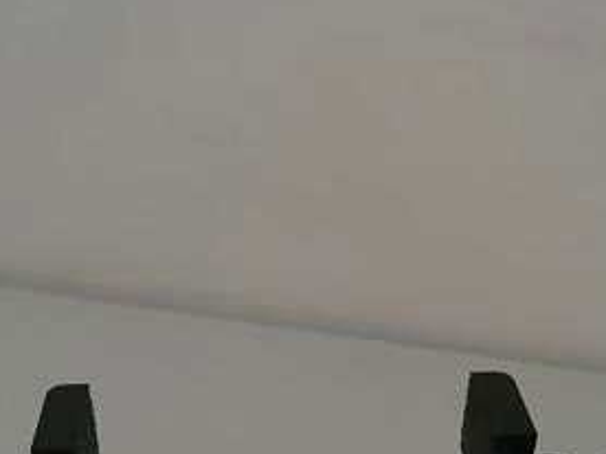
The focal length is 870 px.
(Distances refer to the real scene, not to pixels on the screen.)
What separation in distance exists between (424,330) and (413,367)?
3.7 cm

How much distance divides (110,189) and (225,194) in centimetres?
6.8

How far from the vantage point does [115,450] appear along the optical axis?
380 millimetres

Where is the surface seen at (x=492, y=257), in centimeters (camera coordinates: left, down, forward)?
(-10.2, 1.7, 47.7)

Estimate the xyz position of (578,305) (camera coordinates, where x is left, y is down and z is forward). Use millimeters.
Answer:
(-151, 44, 482)

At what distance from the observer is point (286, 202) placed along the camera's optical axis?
48.2 cm

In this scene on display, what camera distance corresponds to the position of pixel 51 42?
462mm

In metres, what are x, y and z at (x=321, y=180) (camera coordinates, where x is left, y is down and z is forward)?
(-0.009, -0.024, 0.473)

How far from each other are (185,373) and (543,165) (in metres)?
0.212

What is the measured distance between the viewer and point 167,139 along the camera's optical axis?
1.564 feet

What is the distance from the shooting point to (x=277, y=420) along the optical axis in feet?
1.359

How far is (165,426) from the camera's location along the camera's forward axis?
399 millimetres

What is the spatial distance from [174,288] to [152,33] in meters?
0.153

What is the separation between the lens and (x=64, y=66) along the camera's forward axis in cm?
46.7

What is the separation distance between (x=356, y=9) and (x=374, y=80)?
3.5 centimetres

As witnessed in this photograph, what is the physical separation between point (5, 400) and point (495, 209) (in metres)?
0.268

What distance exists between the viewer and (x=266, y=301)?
1.682ft

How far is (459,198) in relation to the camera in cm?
46.4
